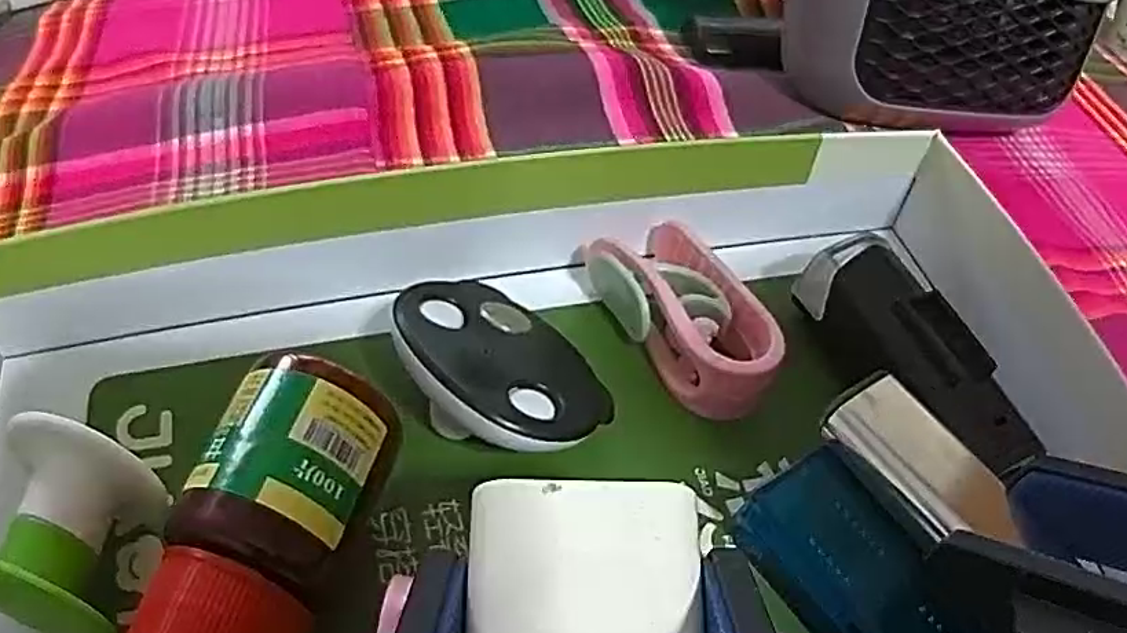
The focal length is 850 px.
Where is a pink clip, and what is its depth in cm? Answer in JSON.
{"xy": [718, 380], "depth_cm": 16.7}
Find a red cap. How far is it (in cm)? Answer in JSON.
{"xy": [215, 628], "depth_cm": 11.2}
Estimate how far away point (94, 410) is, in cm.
16.1
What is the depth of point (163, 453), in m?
0.157
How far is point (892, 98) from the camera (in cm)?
23.9
